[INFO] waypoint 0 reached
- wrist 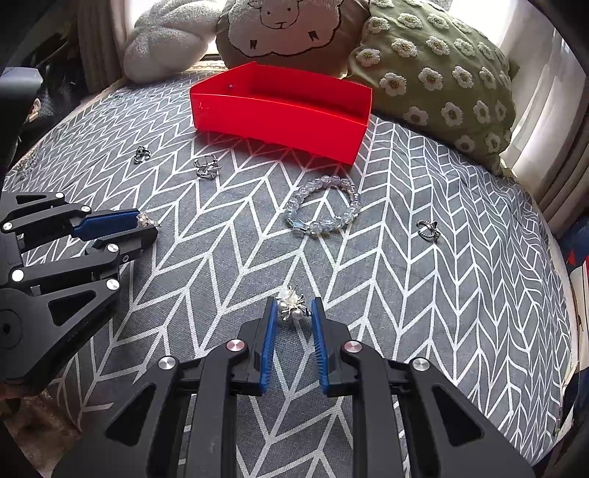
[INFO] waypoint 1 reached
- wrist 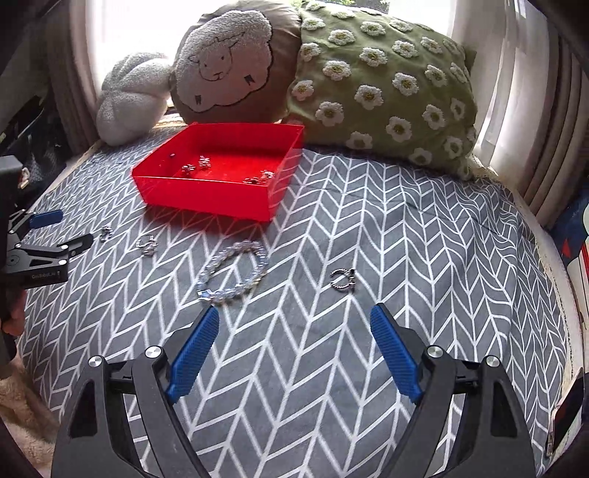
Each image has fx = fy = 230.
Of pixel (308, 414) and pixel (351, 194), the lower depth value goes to pixel (308, 414).
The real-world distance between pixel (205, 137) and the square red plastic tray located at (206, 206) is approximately twenty centimetres.
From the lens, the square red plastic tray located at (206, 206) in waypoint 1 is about twenty-five centimetres away.
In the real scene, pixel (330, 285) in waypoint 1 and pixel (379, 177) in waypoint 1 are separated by twenty-one centimetres, point to point.
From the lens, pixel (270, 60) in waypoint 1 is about thirty-three centimetres away.
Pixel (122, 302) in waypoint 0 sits twelve centimetres from the camera.
